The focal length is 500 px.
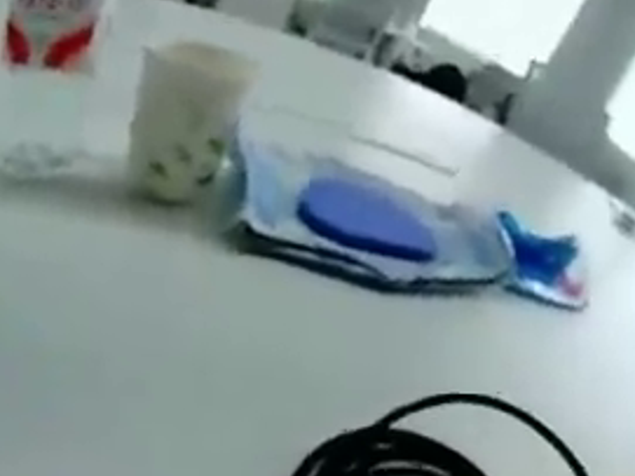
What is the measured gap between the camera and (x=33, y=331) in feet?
0.530

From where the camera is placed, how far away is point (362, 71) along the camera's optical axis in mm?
953

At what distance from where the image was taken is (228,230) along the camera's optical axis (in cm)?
27.2

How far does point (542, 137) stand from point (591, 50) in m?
1.733

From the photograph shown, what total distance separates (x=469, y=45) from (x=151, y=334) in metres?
4.019

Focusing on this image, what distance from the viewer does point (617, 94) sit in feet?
8.037

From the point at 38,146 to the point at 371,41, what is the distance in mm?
3347

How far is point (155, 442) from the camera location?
148 mm

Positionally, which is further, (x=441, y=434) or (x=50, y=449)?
(x=441, y=434)

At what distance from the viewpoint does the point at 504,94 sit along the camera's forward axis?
2826mm

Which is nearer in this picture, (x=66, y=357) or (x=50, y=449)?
(x=50, y=449)

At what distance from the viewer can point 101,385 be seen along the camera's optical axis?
15.6cm

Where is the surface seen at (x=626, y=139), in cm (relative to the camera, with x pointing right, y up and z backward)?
(171.6, 62.8, -237.3)

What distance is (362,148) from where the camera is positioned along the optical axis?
505 mm

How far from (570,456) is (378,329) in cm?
12.5

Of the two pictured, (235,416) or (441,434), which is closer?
(235,416)

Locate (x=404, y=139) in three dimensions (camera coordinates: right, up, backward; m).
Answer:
(0.110, 0.127, -0.623)
